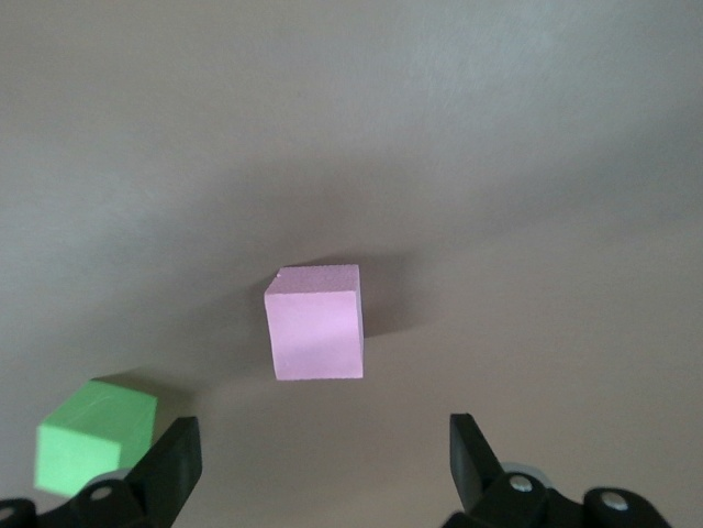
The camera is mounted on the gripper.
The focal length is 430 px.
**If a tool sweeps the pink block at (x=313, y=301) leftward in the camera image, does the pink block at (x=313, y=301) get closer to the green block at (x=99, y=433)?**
yes

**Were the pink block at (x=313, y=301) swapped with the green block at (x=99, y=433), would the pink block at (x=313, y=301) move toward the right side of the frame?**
no

